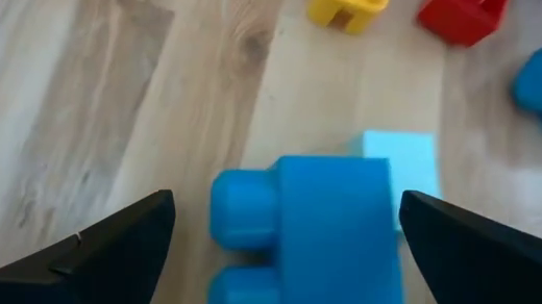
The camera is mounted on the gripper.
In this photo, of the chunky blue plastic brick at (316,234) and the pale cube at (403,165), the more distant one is the pale cube.
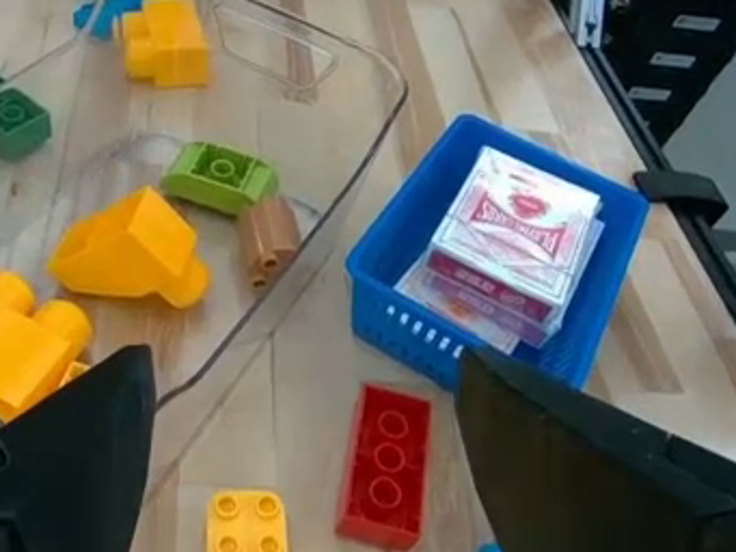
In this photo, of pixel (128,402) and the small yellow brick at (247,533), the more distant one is the small yellow brick at (247,533).
